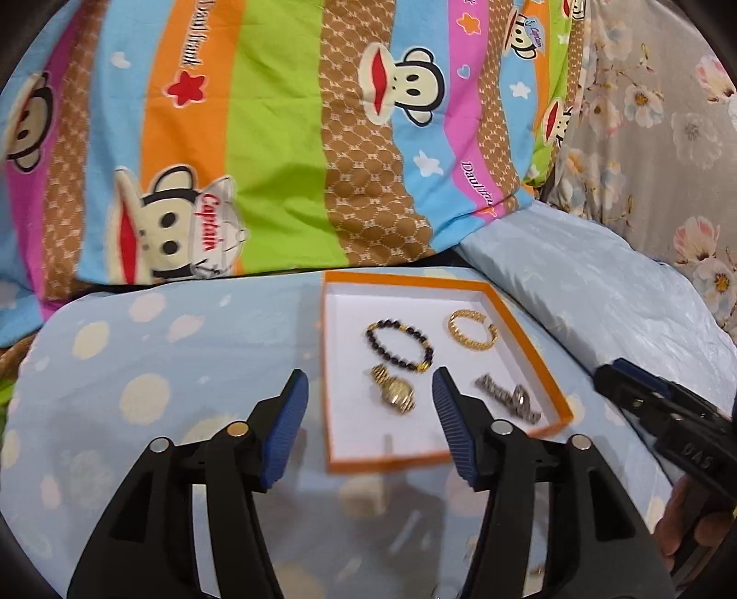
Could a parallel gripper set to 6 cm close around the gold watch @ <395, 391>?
Yes

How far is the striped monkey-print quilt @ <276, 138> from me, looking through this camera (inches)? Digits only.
13.6

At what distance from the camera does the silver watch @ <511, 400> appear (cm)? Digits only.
21.9

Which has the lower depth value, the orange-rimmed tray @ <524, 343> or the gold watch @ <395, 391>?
gold watch

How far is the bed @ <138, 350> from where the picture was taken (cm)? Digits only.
19.7

